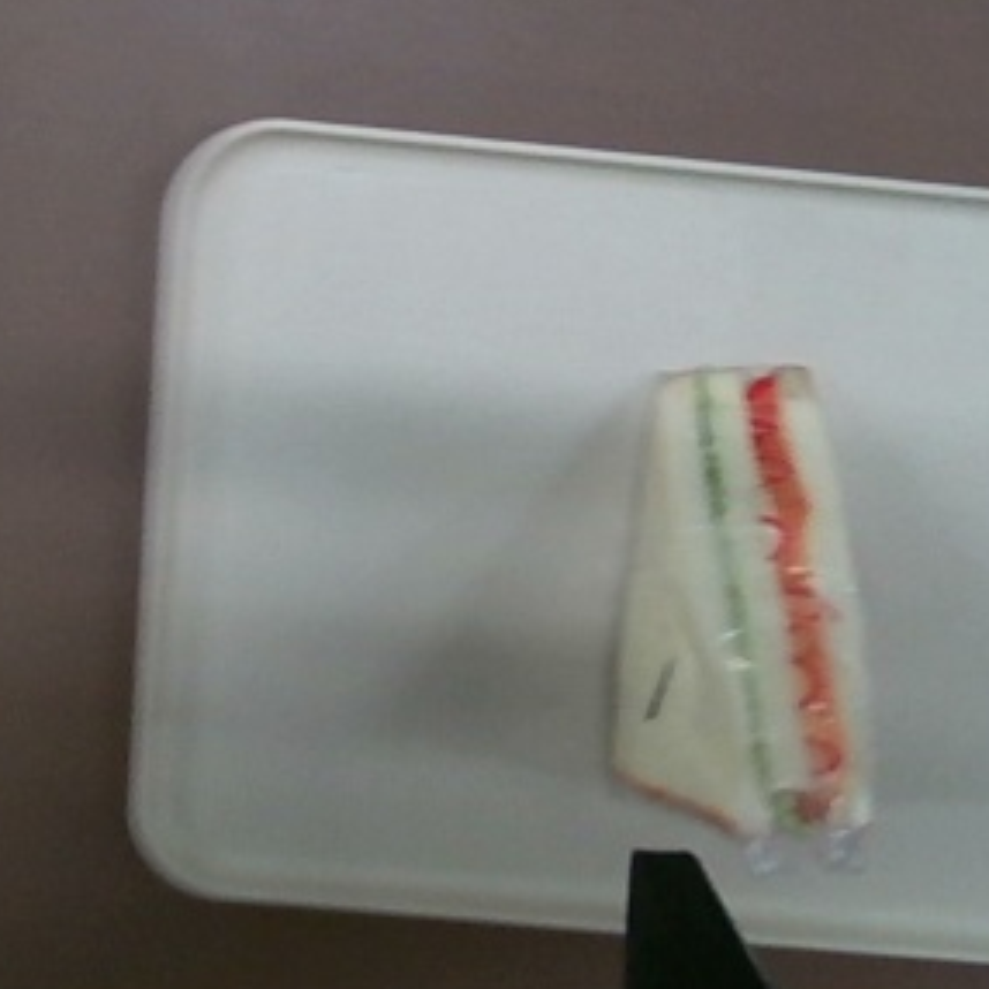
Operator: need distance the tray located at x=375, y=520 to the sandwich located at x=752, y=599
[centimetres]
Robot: 12 centimetres.
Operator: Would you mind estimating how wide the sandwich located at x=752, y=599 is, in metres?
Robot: 0.08 metres.
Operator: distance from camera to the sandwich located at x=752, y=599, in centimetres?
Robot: 39 centimetres.
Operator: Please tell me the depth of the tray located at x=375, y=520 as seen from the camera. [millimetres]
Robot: 443 millimetres.
